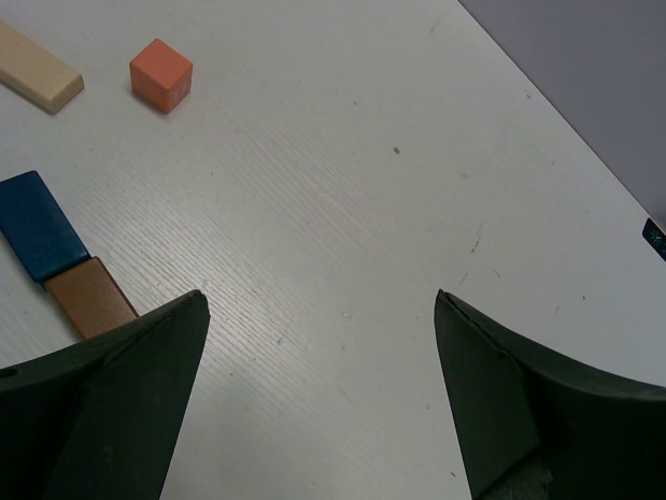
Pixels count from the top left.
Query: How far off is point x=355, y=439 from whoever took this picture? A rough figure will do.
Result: 291 millimeters.
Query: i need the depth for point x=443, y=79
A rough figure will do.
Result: 424 millimeters.
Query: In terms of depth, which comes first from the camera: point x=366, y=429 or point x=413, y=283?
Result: Point x=366, y=429.
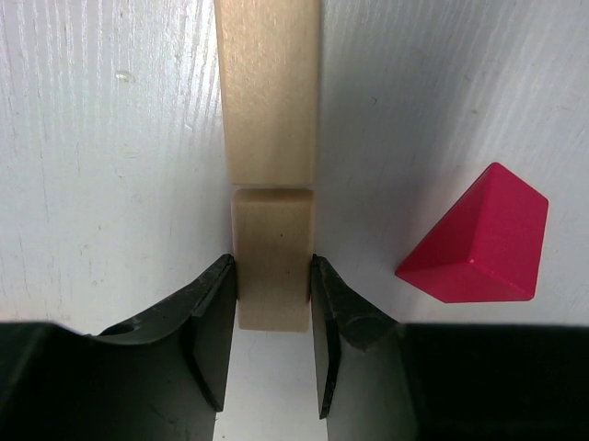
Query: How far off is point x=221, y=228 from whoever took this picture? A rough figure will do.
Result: 146 millimeters.
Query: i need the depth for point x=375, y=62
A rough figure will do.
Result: 117 millimeters.
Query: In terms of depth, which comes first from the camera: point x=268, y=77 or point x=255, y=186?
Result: Point x=268, y=77.
